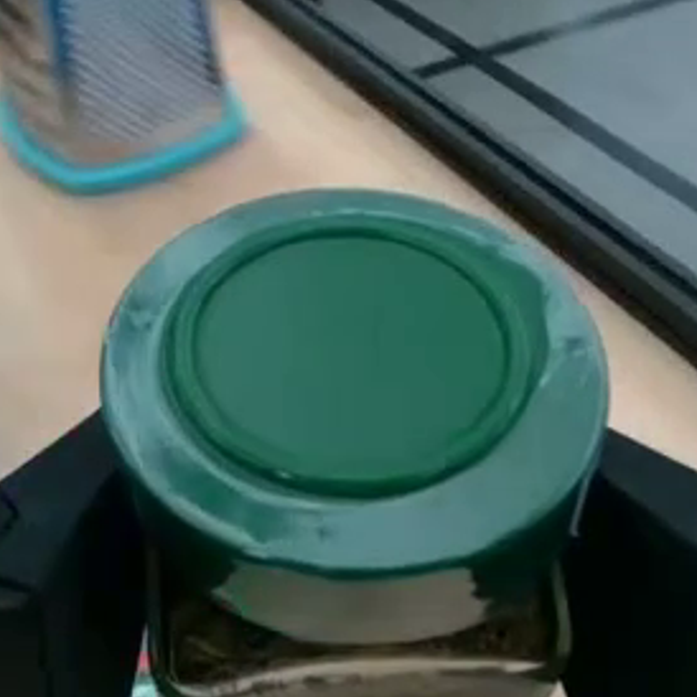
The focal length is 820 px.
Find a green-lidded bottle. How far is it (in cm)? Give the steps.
Pixel: (357, 380)
Endpoints: (108, 417), (604, 417)
Span in the image = 604 − 108 = 496 px
Physical span ≈ 3.9 cm
Distance from the camera = focal length × physical span ÷ span in the image = 820 × 3.9 ÷ 496 = 6.4 cm
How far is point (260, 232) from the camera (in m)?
0.08
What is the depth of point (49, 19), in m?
0.37
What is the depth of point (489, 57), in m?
2.23
